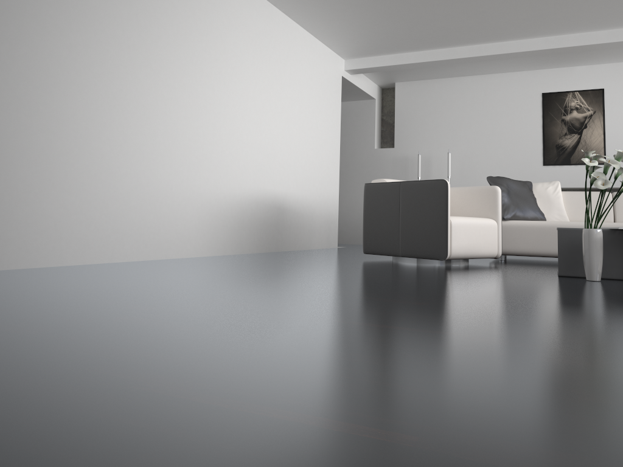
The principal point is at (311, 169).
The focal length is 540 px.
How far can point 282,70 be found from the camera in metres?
5.62

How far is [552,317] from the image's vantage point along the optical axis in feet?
5.93

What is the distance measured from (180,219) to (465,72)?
5035 millimetres

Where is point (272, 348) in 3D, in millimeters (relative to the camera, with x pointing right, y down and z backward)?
(-89, 413, -1231)

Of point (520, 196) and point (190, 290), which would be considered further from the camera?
point (520, 196)

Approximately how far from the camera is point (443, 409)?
852 millimetres

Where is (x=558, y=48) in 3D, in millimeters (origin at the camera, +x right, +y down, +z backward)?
(2804, -1371, -6073)

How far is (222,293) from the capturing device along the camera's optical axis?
216 cm

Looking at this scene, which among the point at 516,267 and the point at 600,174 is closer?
the point at 600,174

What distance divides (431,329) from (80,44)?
109 inches

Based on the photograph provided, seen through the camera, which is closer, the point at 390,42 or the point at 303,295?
the point at 303,295

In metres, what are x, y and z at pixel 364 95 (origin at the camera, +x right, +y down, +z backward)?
(0.80, -1.12, -8.13)

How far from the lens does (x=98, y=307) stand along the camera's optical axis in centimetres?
172

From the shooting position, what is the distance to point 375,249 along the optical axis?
4.52m

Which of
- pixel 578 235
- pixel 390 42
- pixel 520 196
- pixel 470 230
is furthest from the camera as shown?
pixel 390 42

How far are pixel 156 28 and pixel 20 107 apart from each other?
1.29 metres

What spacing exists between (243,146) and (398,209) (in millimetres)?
1537

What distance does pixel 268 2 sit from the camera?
5.38 meters

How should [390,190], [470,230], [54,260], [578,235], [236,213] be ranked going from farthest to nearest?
1. [236,213]
2. [390,190]
3. [470,230]
4. [578,235]
5. [54,260]

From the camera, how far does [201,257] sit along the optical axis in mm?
4253

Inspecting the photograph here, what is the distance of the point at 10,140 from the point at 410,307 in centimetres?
227

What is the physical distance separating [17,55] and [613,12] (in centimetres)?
534

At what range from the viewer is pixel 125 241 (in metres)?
3.58
